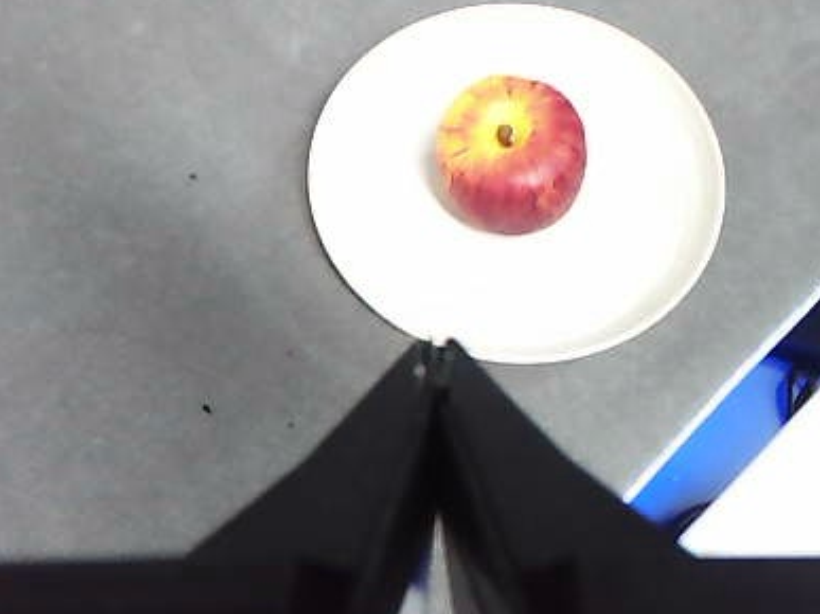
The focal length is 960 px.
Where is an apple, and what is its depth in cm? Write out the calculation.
Position in the image: (511, 134)
Opposite edges: (511, 77), (511, 233)
Size in pixels = 233 - 77 = 156 px
True size ~ 7.7 cm
Depth = focal length * true size / size in pixels = 960 * 7.7 / 156 = 47.4 cm
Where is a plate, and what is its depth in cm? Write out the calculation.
Position in the image: (568, 291)
Opposite edges: (308, 184), (723, 184)
Size in pixels = 723 - 308 = 415 px
True size ~ 20.2 cm
Depth = focal length * true size / size in pixels = 960 * 20.2 / 415 = 46.7 cm
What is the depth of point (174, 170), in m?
0.490
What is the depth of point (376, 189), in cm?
47.3
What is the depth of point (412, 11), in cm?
54.2
